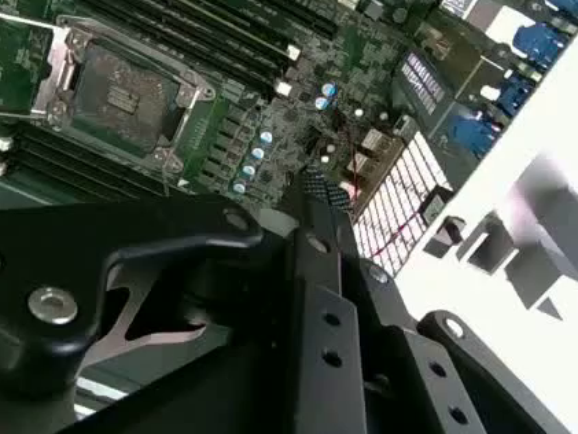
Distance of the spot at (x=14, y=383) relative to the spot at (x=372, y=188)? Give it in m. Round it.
Around 0.29 metres.

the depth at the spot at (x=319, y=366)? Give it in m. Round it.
Around 0.08 metres.

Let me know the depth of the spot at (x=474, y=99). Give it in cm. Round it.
Around 23 centimetres.

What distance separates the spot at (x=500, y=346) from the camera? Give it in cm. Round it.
Around 47 centimetres.

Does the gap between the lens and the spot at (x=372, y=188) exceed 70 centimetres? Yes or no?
No.

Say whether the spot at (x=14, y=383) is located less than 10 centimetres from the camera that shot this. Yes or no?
Yes.

